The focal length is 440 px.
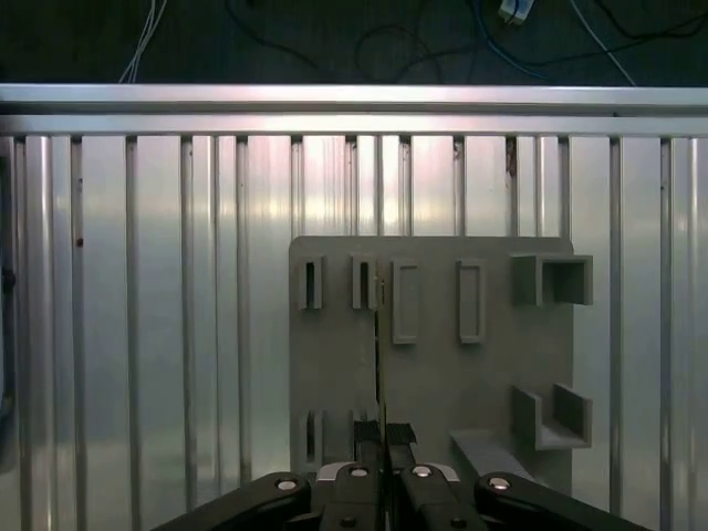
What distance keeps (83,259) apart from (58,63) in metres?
1.137

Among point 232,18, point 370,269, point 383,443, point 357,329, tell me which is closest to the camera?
point 383,443

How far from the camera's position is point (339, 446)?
0.311 metres

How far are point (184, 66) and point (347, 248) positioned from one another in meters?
1.068

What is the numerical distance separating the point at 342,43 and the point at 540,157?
0.976m

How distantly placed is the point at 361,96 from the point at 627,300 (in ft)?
0.820

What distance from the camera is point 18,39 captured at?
113.7cm

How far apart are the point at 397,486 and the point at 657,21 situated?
5.024ft

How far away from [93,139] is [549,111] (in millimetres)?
337

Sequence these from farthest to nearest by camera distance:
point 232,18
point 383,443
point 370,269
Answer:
point 232,18, point 370,269, point 383,443

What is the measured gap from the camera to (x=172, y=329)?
0.316 metres

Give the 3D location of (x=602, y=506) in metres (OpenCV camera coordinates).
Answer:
(0.188, 0.176, 0.325)

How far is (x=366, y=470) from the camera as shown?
0.116 meters

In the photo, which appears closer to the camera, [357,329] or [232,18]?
[357,329]

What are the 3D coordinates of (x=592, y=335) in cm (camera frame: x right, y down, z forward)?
(18.0, 4.8, 32.5)

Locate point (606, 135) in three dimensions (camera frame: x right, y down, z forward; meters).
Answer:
(0.192, -0.103, 0.327)

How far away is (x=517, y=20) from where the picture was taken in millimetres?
1137

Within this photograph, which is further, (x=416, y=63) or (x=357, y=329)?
(x=416, y=63)

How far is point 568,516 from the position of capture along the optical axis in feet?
0.306

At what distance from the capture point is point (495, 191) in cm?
32.3

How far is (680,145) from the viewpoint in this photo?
328 millimetres

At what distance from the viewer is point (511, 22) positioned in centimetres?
115.5
